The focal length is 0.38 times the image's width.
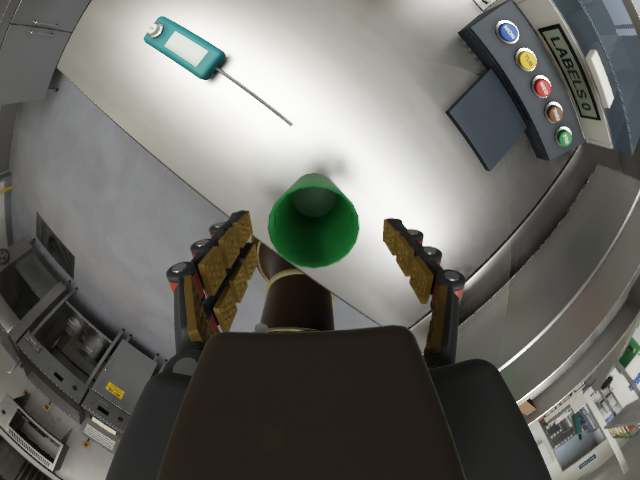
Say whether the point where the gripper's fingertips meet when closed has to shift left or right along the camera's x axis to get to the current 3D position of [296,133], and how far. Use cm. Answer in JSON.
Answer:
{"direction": "left", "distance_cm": 2.5}

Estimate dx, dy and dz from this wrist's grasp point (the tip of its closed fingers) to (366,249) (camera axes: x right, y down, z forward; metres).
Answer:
(0.062, 0.012, 0.147)

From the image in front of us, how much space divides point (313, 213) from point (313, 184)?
113mm

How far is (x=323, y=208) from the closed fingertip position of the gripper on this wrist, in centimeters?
12.5

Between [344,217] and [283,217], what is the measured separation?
0.194 ft

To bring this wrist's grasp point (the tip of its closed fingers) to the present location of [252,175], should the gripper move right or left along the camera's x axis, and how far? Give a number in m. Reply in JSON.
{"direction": "left", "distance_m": 0.078}

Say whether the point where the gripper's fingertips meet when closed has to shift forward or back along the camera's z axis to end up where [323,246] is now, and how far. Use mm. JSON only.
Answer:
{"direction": "forward", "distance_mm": 64}

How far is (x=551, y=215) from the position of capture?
11.68 inches

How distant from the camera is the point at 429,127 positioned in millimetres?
248

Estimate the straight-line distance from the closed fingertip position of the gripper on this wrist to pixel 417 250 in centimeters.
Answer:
6.9

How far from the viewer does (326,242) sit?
237 millimetres

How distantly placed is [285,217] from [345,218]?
0.197ft

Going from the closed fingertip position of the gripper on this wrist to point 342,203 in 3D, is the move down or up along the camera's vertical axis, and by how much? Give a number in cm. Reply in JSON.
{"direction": "up", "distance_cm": 3.7}

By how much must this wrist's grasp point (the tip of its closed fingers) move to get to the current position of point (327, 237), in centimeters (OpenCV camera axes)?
(0.9, -0.3, 7.5)

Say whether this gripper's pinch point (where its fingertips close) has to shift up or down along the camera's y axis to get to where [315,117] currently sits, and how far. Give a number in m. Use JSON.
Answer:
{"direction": "up", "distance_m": 0.135}

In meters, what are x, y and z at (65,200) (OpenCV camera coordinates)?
(-1.959, -0.304, 1.119)

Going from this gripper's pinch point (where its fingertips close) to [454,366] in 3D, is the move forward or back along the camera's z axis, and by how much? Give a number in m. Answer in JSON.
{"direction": "back", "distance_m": 0.124}

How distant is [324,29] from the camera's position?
0.199m

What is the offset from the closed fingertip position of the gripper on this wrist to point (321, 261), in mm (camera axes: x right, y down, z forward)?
(2, 18, 44)

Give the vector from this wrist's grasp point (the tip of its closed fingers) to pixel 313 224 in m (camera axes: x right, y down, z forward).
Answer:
(-0.006, -0.018, 0.107)
